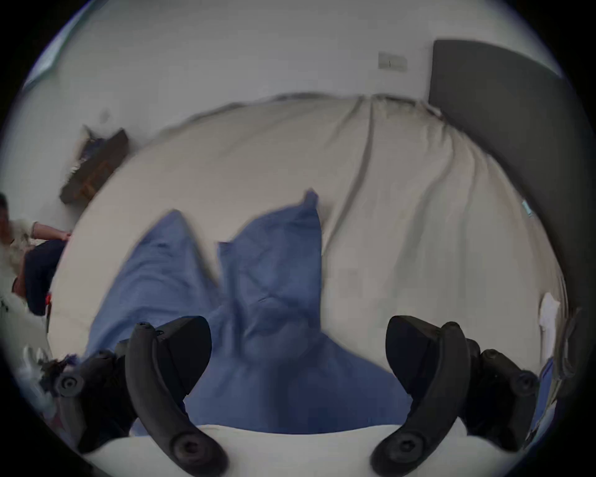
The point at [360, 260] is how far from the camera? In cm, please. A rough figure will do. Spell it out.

Twenty centimetres

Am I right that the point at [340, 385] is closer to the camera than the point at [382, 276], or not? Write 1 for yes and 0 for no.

1

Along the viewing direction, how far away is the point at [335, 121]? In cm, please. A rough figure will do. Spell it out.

Forty-seven centimetres

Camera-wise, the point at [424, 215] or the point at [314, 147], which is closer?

The point at [424, 215]

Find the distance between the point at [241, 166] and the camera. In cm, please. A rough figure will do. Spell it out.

Thirty-six centimetres

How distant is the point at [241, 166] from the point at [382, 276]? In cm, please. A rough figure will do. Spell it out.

Thirty-five centimetres

